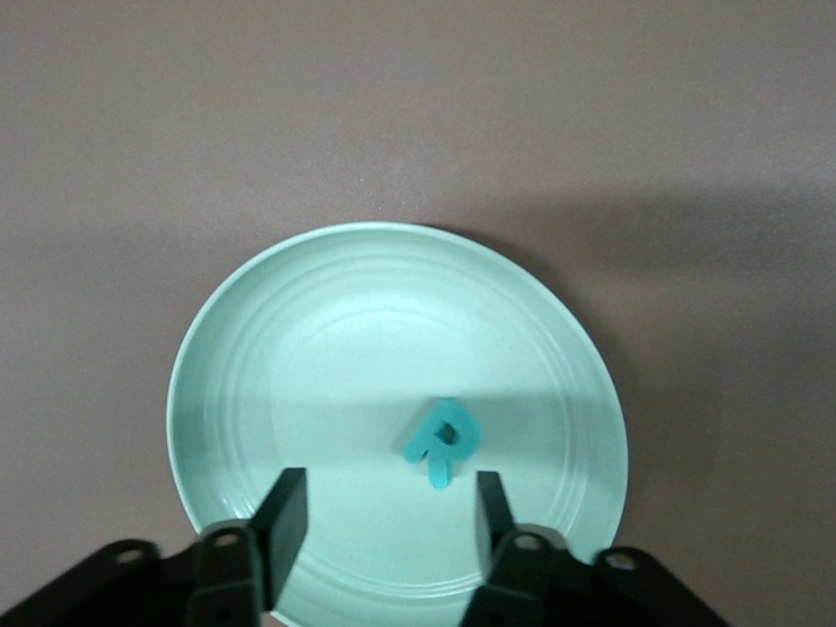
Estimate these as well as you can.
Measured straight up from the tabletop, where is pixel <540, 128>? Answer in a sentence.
Relative to the tabletop, the height of pixel <540, 128> is 0.0 centimetres.
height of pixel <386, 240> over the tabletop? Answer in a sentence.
Pixel <386, 240> is 1.9 centimetres above the tabletop.
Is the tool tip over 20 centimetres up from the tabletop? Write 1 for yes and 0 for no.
0
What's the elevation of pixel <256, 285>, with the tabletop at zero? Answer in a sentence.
Pixel <256, 285> is 1.7 centimetres above the tabletop.
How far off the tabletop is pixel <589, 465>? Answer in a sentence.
Measured up from the tabletop, pixel <589, 465> is at 1.5 centimetres.
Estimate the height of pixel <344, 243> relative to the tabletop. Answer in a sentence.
Measured up from the tabletop, pixel <344, 243> is at 1.8 centimetres.
